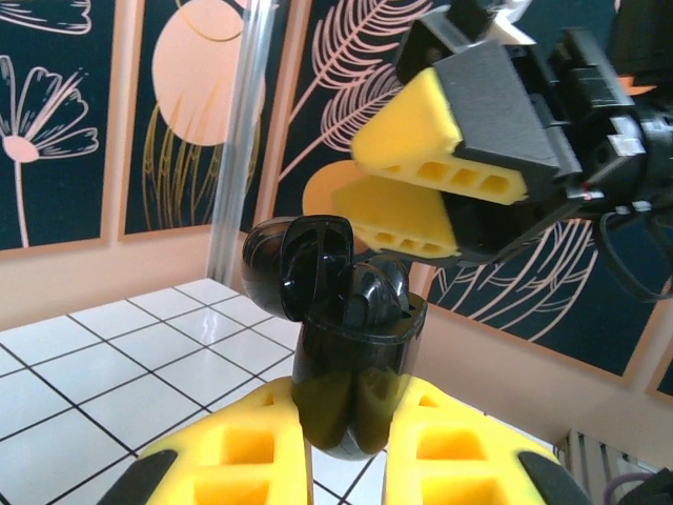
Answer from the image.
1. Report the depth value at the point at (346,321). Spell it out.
Seven centimetres.
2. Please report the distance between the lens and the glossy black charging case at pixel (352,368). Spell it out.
Seven centimetres.
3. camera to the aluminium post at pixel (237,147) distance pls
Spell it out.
Eighty-five centimetres.
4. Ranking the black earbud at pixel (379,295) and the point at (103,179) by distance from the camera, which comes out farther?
The point at (103,179).
